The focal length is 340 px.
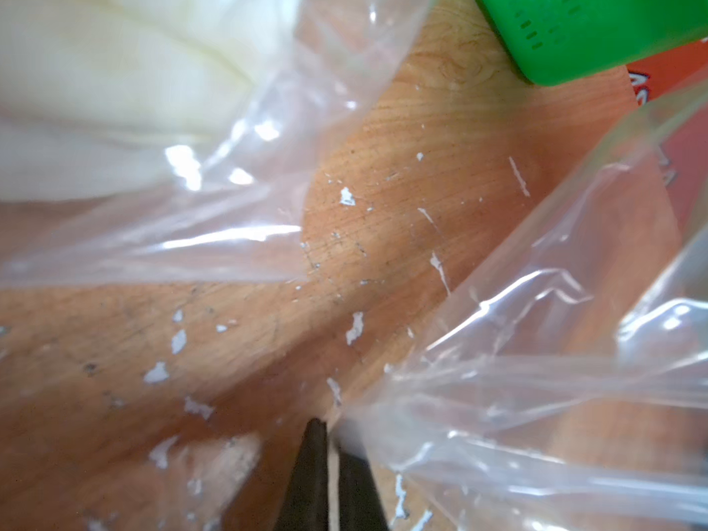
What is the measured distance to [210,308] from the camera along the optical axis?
89 millimetres

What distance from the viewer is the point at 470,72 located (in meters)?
0.192

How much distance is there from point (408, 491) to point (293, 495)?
67mm

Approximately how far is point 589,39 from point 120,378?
0.848 ft

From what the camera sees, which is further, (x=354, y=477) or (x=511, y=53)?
(x=511, y=53)

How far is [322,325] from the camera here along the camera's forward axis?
11.0 centimetres

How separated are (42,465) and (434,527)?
0.395ft

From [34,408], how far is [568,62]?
27.6 cm

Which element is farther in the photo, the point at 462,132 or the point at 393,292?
the point at 462,132

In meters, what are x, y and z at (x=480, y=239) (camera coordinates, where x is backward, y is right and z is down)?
(-0.173, 0.063, -0.013)

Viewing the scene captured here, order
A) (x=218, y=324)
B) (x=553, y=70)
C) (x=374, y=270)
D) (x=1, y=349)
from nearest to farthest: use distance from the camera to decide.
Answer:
(x=1, y=349), (x=218, y=324), (x=374, y=270), (x=553, y=70)

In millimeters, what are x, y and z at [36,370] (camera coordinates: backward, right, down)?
(-67, -66, 20)

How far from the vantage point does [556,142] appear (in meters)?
0.251

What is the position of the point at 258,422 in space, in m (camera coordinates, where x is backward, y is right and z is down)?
(-0.093, -0.027, 0.040)

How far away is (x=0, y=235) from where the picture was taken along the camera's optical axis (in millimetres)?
64

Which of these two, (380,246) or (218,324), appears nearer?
(218,324)

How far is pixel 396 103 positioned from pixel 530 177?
11.6cm

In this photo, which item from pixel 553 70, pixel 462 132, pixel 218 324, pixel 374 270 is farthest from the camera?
pixel 553 70

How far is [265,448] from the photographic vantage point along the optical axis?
9.4 cm

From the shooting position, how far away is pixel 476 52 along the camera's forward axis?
0.655ft

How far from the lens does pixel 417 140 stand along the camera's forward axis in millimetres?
153

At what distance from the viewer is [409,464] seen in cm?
11.8

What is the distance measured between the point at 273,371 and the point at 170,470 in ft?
0.105
